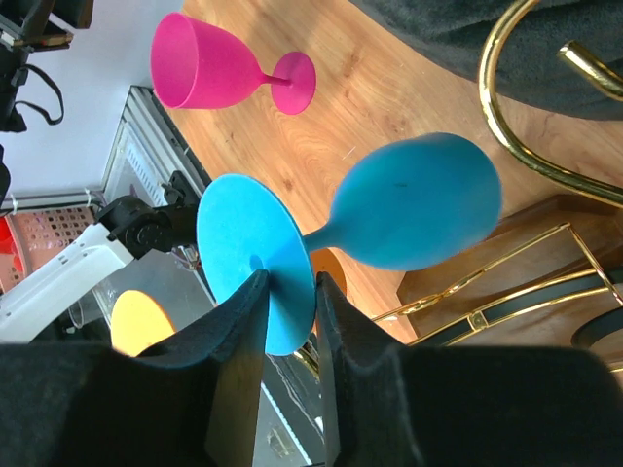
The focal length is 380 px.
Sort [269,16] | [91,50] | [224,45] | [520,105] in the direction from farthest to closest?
[91,50] > [269,16] > [224,45] > [520,105]

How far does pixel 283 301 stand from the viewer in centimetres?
14.0

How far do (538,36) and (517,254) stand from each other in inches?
7.93

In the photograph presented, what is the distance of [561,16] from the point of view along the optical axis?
0.157 metres

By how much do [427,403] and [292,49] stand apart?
0.497 meters

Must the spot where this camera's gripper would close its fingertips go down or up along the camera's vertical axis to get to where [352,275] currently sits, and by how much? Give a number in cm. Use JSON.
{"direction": "down", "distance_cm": 3.5}

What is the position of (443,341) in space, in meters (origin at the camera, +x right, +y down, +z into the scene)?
(0.125, 0.102, 0.350)

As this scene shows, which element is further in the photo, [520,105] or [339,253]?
[339,253]

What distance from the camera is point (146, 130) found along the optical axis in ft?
2.355

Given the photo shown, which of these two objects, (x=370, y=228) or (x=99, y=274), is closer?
(x=370, y=228)

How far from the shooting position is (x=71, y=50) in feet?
1.984

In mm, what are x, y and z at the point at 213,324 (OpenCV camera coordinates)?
(-23, 23, 91)

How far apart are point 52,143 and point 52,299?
0.382m

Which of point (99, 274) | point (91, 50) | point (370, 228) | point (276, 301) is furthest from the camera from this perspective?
point (91, 50)

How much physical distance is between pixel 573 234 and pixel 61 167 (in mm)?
878

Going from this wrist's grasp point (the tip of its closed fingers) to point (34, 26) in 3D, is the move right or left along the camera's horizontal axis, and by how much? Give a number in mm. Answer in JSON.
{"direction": "left", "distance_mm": 213}

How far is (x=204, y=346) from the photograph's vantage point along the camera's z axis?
0.076m

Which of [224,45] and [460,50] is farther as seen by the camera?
[224,45]

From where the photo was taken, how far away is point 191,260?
67.8 centimetres

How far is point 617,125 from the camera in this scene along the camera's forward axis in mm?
282

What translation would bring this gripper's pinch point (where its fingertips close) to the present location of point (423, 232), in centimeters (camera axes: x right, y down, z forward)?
(6.7, -1.9, 5.0)

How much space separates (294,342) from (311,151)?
0.360m

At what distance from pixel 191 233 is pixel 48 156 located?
384 mm

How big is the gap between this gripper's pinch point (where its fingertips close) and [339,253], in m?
0.326

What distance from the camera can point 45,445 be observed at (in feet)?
0.097

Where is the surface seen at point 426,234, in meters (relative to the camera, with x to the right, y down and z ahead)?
(0.063, 0.002, 0.201)

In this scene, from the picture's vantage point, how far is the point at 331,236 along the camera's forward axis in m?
0.170
